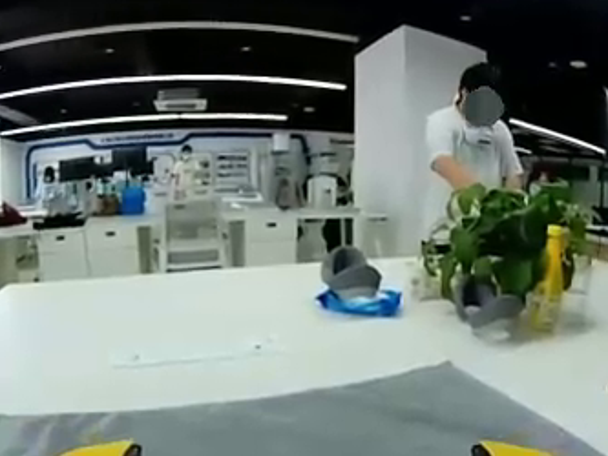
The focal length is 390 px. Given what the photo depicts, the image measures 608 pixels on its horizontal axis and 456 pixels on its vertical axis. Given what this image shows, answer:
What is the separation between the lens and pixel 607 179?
4.626m

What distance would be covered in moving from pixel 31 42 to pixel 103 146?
108.57 inches

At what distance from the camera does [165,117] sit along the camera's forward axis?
609.9 cm

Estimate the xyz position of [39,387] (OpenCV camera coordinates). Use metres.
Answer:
(-0.381, 0.212, 0.420)

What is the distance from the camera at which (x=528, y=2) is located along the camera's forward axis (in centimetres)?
263.0

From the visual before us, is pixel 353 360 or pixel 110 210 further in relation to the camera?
pixel 110 210

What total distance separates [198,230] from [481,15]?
10.670 ft

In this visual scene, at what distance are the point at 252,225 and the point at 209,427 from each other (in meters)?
2.565

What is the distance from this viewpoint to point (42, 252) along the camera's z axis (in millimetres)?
2400

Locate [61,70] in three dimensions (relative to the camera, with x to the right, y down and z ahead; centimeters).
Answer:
(-336.1, -229.0, 429.3)

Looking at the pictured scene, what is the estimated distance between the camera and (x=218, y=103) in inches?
242.90

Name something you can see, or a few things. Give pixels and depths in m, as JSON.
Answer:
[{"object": "white paper strip", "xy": [188, 354], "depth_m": 0.573}, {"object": "potted green plant", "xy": [508, 258], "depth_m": 0.676}]

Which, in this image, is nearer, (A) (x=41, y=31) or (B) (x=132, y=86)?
(A) (x=41, y=31)

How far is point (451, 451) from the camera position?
1.081ft

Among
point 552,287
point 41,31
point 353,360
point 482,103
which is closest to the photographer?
point 353,360

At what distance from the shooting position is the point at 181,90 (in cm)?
589.2

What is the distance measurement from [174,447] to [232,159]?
6240mm

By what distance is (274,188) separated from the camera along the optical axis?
3.787 meters
